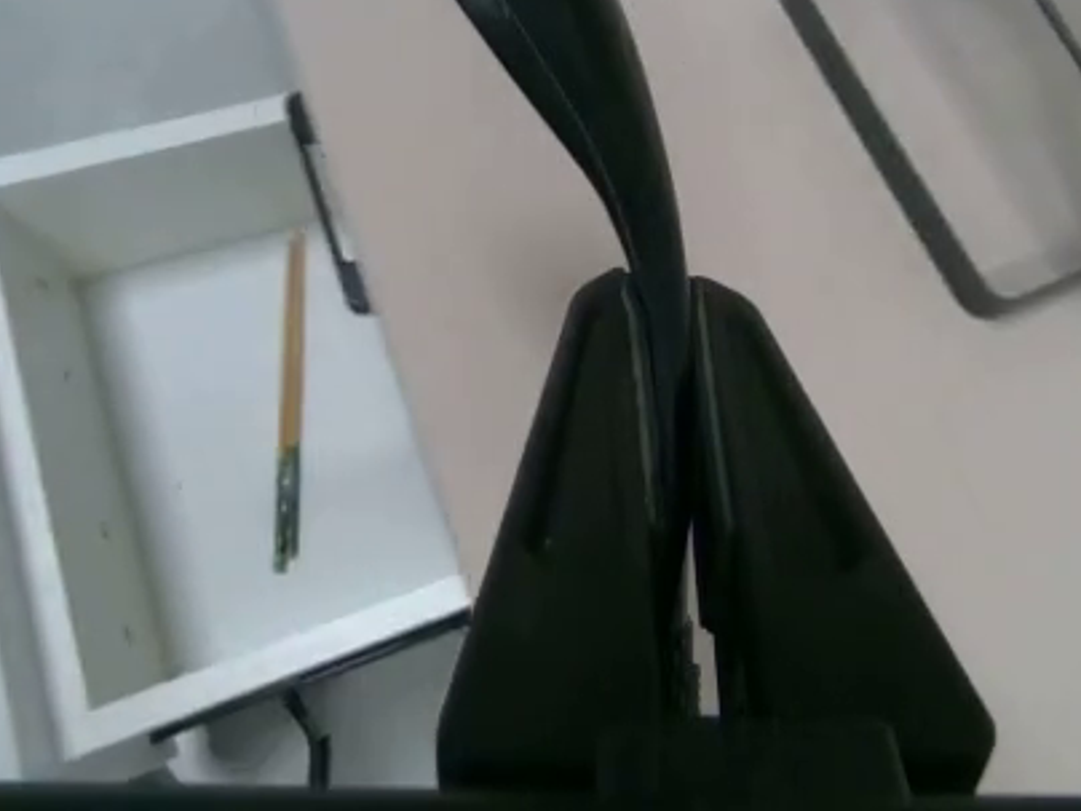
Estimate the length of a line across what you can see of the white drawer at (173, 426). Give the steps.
Physical span ≈ 33.4 cm
Endpoints: (120, 133), (224, 702)
Span in the image = √((224 − 120)² + (702 − 133)²) = 578 px
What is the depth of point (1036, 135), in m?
0.309
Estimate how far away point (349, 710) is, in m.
0.856
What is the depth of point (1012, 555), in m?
0.254
